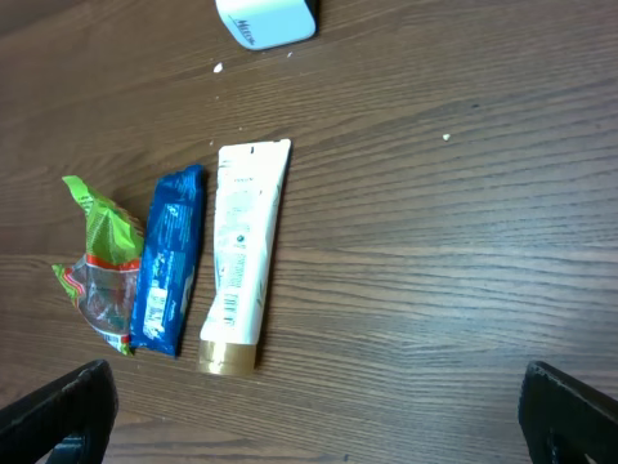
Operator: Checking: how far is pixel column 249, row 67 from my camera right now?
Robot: About 17.5 inches.
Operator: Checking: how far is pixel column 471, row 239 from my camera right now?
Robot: About 12.2 inches.
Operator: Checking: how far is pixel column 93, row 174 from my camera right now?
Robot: About 20.5 inches.
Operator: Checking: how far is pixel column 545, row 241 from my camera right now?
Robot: About 11.3 inches.
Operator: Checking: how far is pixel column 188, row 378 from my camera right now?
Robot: About 15.6 inches.
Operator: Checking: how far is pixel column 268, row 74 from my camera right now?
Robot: About 16.9 inches.
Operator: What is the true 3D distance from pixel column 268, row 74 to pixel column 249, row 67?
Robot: About 1.1 inches.
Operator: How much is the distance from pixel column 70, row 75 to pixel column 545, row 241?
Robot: About 24.8 inches.
